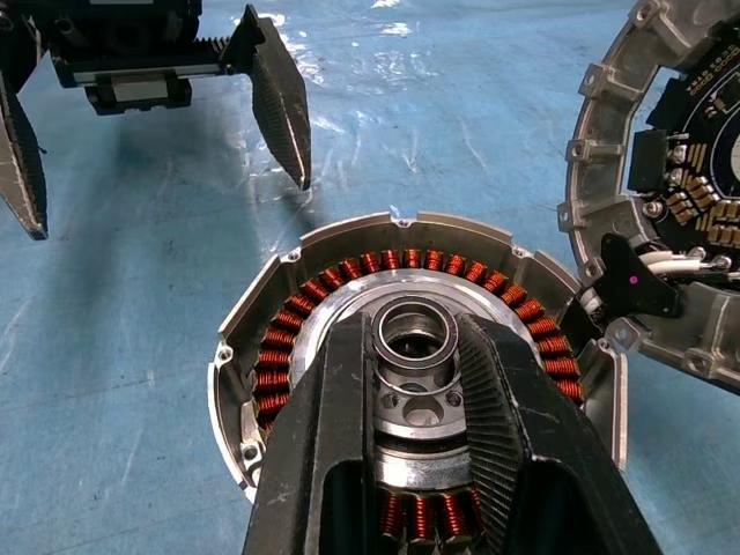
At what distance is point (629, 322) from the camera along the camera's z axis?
102mm

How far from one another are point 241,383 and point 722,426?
0.467ft

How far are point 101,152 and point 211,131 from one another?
58mm

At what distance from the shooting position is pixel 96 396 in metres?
0.147

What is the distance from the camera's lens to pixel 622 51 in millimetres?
103

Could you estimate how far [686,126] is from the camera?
0.096 m

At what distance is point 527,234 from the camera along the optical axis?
196 millimetres

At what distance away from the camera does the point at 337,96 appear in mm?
276

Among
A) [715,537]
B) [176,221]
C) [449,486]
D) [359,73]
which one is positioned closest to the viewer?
[449,486]

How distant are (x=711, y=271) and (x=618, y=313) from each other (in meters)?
0.021

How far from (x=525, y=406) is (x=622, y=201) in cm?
6.6

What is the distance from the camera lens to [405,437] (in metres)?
0.089

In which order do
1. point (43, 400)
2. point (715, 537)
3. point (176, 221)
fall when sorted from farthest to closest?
point (176, 221), point (43, 400), point (715, 537)

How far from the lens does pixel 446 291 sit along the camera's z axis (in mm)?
121

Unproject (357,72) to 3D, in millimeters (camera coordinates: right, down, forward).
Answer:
(-3, -136, 298)

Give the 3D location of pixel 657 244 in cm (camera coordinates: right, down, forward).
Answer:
(6.7, -0.8, 10.1)

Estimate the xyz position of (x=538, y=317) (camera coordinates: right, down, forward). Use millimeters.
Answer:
(46, 10, 119)

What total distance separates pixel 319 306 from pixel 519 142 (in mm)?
180

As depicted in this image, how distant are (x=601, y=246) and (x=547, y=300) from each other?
2.3cm

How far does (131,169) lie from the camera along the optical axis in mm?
228

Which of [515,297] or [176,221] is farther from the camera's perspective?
[176,221]

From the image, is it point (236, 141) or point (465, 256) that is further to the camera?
point (236, 141)

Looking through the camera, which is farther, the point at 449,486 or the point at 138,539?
the point at 138,539
